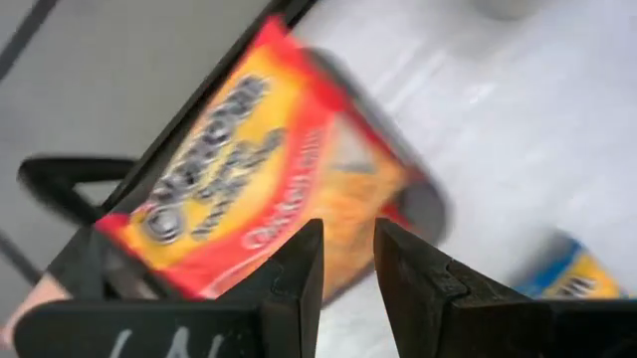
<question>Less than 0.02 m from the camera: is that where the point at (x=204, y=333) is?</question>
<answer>Nope.</answer>
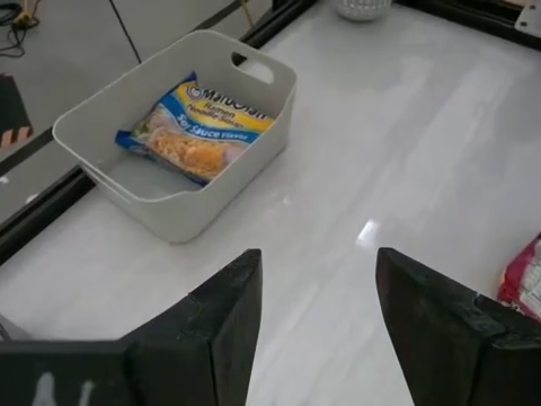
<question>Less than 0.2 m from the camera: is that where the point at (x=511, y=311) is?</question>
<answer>Yep.</answer>
